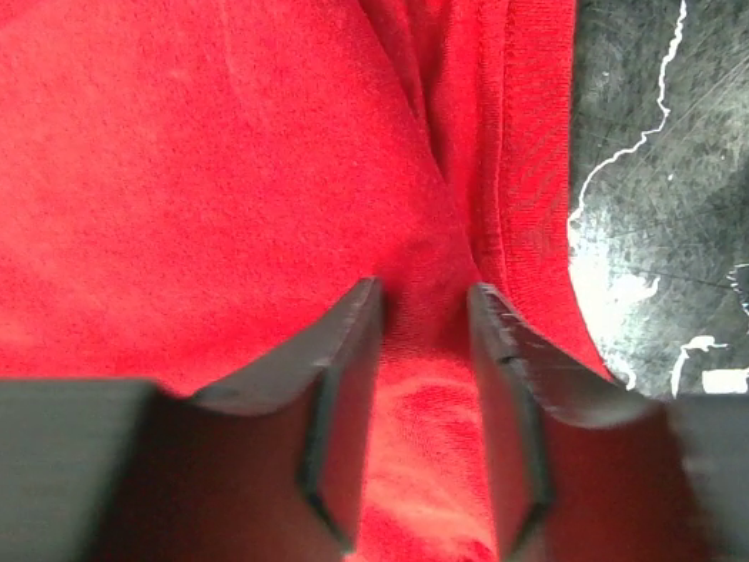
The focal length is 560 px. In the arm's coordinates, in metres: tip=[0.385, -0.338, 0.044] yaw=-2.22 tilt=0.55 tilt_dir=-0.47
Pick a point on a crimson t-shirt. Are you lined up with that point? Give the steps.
Crimson t-shirt: at (189, 137)
Going straight down, the gripper lands at: (426, 298)
Error right in the image ≈ -0.067 m
Error up in the image ≈ 0.039 m
Image right, in the arm's axes = (cos(yaw), sin(yaw)) = (cos(-2.22), sin(-2.22)) = (-0.605, -0.797)
Image up, in the arm's axes = (-sin(yaw), cos(yaw)) = (0.797, -0.605)
Move = error right × image right + error up × image up = -0.067 × (-0.605, -0.797) + 0.039 × (0.797, -0.605) = (0.072, 0.030) m
Goal = tip + move = (0.385, -0.338) + (0.072, 0.030) = (0.457, -0.308) m
Distance to move = √(0.072² + 0.030²) = 0.078 m
Lined up (within 0.02 m)? 0.078 ≥ 0.02, so no
